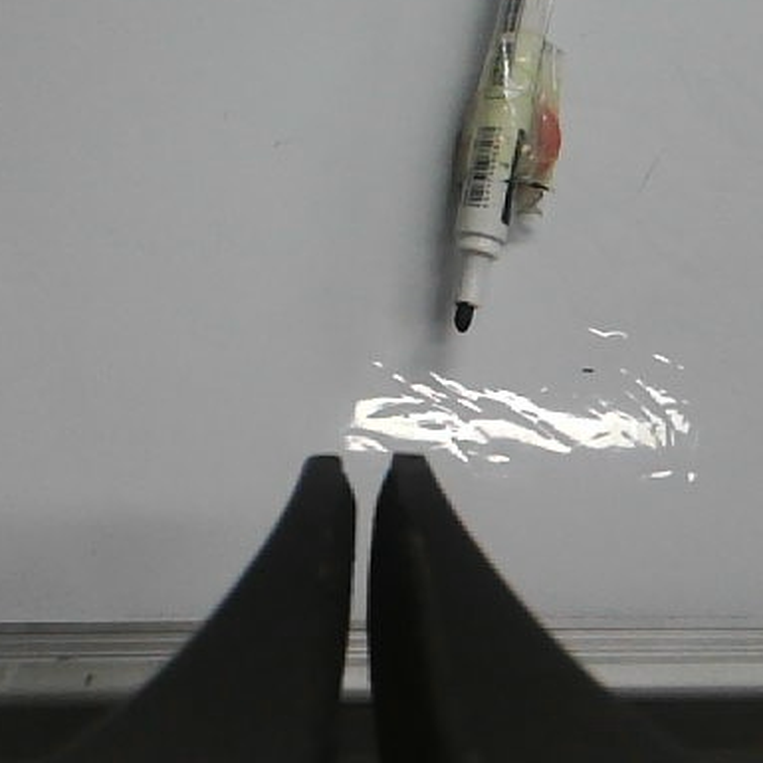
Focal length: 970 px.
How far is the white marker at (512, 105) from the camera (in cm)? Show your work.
Real size ≈ 2.8 cm
Endpoints: (473, 96), (561, 118)
Size in pixels = √((561 − 473)² + (118 − 96)²) = 91 px
Distance from the camera = focal length × real size / size in pixels = 970 × 2.8 / 91 = 29.8 cm
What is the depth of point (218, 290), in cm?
27.9
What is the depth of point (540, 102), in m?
0.28
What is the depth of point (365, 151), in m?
0.29
